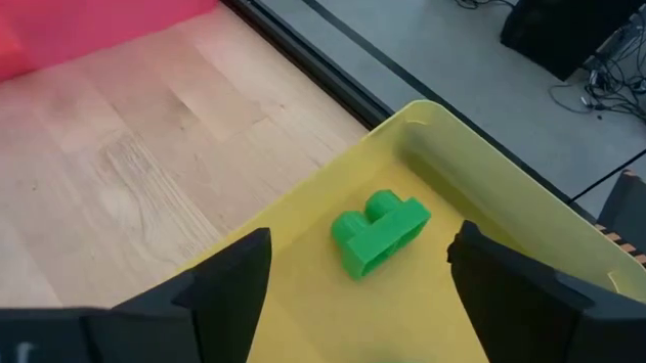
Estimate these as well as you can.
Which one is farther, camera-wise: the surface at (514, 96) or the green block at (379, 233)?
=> the surface at (514, 96)
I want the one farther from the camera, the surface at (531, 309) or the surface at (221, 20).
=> the surface at (221, 20)
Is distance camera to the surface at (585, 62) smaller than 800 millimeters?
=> no
